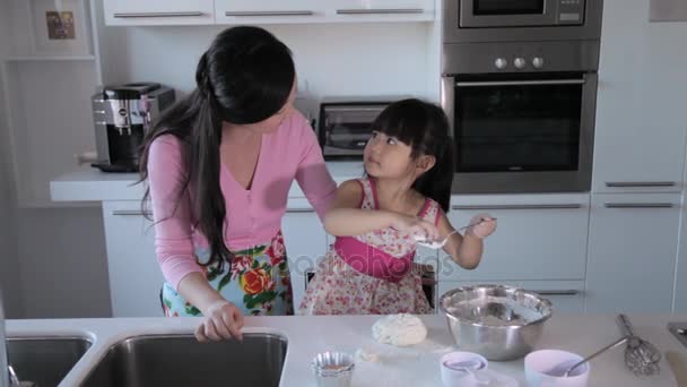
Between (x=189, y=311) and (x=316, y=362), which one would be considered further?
(x=189, y=311)

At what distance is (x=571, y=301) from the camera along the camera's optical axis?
2650mm

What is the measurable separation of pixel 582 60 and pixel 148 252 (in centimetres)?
175

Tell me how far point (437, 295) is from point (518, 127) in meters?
0.70

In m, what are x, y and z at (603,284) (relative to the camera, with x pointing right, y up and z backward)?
(1.00, -0.35, -2.63)

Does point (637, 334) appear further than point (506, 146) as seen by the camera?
No

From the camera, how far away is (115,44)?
2920mm

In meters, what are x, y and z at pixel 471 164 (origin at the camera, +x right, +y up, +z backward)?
(0.48, 0.11, -2.56)

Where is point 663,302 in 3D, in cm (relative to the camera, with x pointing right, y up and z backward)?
(124, -42, -265)

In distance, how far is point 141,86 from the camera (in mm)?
2658

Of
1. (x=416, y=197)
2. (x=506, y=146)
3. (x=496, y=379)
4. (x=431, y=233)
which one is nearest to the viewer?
(x=496, y=379)

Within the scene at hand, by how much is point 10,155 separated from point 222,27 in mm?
1057

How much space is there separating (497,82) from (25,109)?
6.50 ft

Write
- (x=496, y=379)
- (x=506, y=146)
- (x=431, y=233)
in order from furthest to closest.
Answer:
(x=506, y=146)
(x=431, y=233)
(x=496, y=379)

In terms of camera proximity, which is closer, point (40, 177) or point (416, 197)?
point (416, 197)

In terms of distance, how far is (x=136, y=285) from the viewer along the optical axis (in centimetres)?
262

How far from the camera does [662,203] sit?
8.34ft

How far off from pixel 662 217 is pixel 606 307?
15.9 inches

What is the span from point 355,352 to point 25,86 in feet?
7.63

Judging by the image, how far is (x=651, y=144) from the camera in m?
2.50

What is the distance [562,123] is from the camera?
8.30 ft

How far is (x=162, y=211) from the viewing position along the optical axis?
138cm

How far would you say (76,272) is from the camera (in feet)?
10.3
